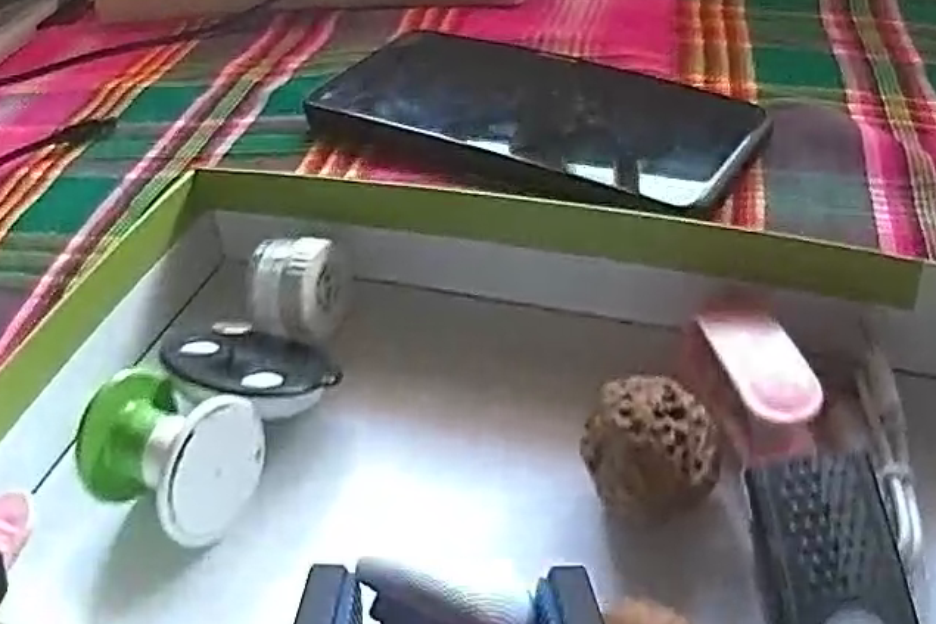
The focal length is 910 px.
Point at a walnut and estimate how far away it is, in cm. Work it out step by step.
Pixel: (652, 444)
Endpoints: (651, 376), (651, 521)
Size in the image = 521 - 376 = 145 px
True size ~ 3.0 cm
Distance from the camera = focal length * true size / size in the image = 910 * 3.0 / 145 = 18.8 cm
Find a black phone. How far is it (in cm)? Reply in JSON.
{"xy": [488, 111], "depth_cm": 31.1}
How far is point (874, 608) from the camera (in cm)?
14.6
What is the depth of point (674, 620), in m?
0.152
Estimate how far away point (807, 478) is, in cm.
16.9
